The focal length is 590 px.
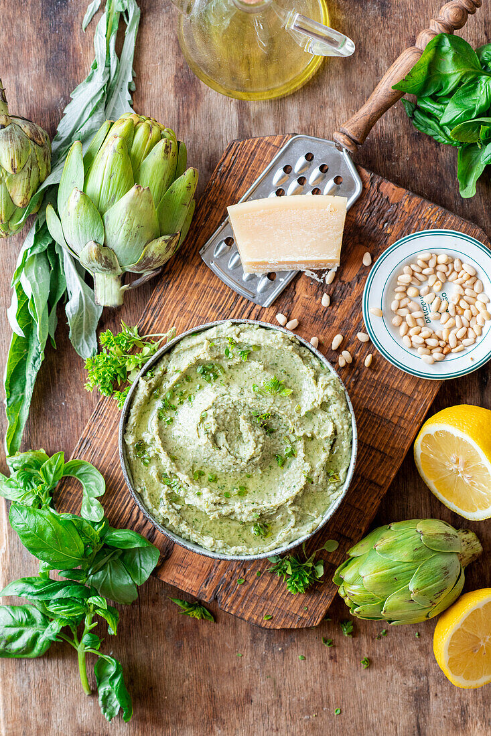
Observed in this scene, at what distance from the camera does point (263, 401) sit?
2.03m

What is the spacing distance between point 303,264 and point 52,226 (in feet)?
3.18

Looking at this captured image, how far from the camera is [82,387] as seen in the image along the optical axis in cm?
247

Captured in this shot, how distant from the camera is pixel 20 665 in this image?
2.46m

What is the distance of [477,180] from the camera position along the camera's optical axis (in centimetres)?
230

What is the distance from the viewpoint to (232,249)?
2.36m

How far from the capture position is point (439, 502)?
2.39 metres

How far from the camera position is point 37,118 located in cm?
246

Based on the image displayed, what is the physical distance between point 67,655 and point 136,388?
1219 millimetres

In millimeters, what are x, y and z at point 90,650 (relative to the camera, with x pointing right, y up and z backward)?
(-593, -1085, -2279)

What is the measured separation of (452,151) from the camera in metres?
2.39

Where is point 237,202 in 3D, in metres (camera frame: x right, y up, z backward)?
(-0.03, 0.66, -2.37)

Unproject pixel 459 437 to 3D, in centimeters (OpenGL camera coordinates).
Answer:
(77, -25, -213)

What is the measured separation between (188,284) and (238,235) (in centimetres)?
29

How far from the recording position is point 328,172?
2.34 m

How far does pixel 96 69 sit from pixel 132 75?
0.48ft

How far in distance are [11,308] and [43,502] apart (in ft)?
2.55

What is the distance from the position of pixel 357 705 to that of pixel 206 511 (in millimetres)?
1123
